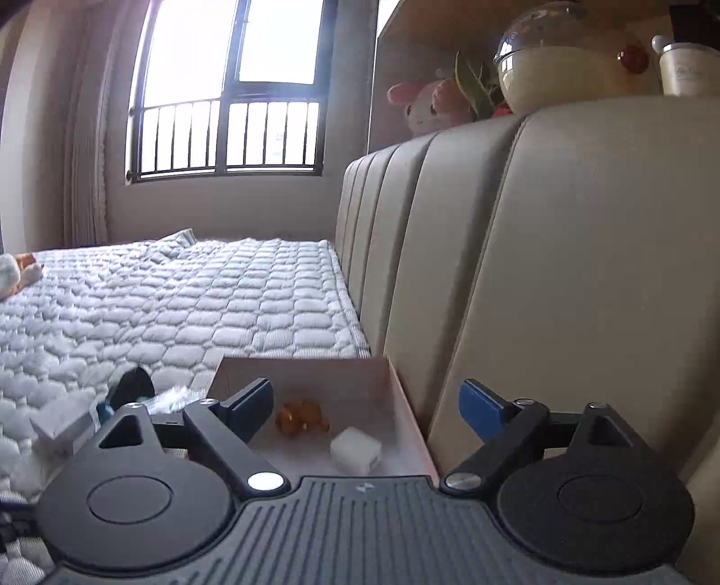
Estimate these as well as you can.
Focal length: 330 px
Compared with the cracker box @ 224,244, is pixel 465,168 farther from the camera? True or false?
I can't see the cracker box here.
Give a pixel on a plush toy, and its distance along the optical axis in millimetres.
425,108, 971 mm
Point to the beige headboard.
539,270
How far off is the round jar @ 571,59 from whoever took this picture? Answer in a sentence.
It's 229 mm away.
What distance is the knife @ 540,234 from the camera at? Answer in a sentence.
No knife in view, so I can't say.
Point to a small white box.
356,450
